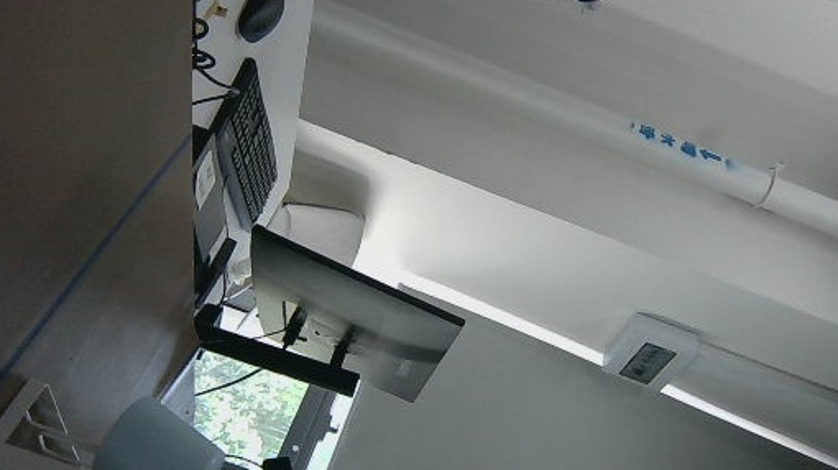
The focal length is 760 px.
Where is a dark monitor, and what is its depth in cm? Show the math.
Position in the image: (355, 324)
Edge pixels: (253, 278), (437, 361)
Size in the image = sqrt((437 - 253)**2 + (361 - 278)**2) = 202 px
Real size ~ 31.1 cm
Distance from the camera = focal length * real size / size in the image = 760 * 31.1 / 202 = 117.0 cm
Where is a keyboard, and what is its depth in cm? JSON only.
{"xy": [242, 132], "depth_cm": 122.4}
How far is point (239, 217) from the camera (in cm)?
146.6
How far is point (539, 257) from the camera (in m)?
2.59
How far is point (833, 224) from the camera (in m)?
2.57
